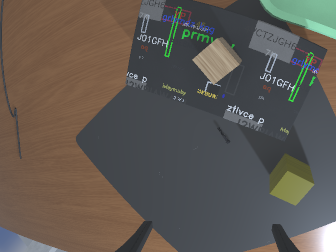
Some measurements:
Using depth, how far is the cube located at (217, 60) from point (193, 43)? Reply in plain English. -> Measured point to point, the cube located at (217, 60) and point (193, 43) are 1.2 inches apart.
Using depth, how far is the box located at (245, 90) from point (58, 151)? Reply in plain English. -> Measured point to point, the box located at (245, 90) and point (58, 151) are 12.7 inches apart.
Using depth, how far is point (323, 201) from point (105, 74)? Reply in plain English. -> Measured point to point, point (323, 201) and point (105, 74) are 12.1 inches apart.
